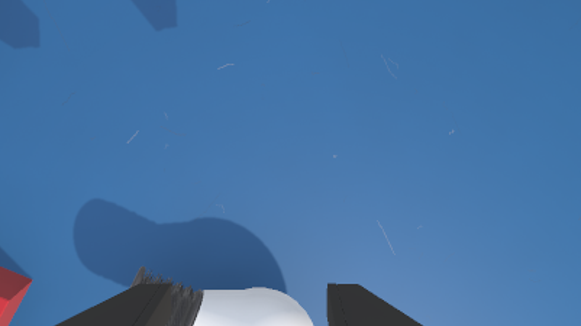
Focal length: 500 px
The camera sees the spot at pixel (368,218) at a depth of 23.7cm.
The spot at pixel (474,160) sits 24.5cm from the camera.
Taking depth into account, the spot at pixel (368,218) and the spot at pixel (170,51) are 11.7cm apart.
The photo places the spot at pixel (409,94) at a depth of 23.7cm.
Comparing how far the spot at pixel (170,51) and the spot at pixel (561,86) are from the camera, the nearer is the spot at pixel (170,51).
